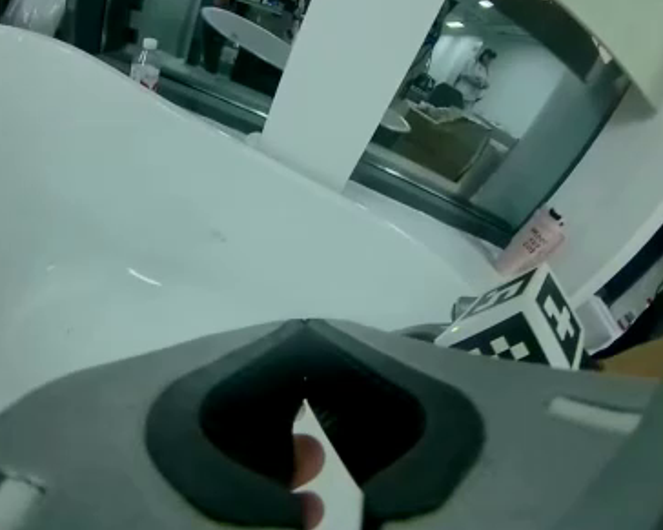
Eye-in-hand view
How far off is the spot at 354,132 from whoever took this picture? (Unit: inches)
19.0 inches from the camera.
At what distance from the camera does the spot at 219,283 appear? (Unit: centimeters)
It's 68.0 centimeters away.
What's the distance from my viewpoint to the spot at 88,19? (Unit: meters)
It's about 0.444 meters away.
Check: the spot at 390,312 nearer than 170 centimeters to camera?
Yes.
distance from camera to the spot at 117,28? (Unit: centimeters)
56.6 centimeters or so.
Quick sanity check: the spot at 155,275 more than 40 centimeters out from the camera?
Yes.
